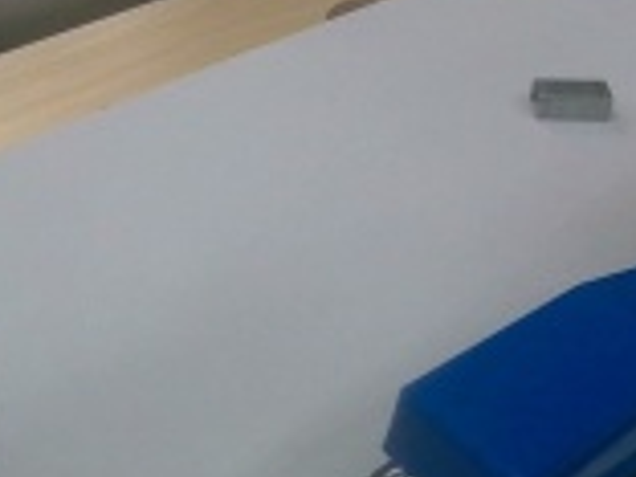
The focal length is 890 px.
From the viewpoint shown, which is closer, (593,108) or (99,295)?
(99,295)

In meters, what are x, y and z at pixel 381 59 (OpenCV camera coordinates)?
(0.022, -0.064, 0.323)

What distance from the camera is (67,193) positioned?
25.6 centimetres

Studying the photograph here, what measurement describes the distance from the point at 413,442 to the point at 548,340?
2.7cm

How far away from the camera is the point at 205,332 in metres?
0.213

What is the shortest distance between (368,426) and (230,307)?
50 mm

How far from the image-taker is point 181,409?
0.635ft

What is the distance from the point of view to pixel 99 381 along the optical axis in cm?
20.0

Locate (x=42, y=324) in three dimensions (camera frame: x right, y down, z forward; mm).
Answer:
(-68, 21, 214)

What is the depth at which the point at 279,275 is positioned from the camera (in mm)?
229

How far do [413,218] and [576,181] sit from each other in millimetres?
53

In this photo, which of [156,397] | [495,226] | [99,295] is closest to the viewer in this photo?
[156,397]

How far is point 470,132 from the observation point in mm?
285

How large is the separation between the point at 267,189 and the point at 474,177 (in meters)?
0.062

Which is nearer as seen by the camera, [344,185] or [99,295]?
[99,295]

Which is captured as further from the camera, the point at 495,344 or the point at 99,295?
the point at 99,295

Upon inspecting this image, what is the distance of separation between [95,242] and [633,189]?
6.09 inches

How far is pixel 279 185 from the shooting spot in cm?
26.1

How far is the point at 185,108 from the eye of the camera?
0.295m

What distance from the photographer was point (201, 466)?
18.1 centimetres

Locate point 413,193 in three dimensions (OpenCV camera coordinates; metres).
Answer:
(0.027, -0.013, 0.258)

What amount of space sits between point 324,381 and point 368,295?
0.102 ft

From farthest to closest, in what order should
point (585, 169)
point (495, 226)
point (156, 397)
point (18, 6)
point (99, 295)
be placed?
1. point (18, 6)
2. point (585, 169)
3. point (495, 226)
4. point (99, 295)
5. point (156, 397)
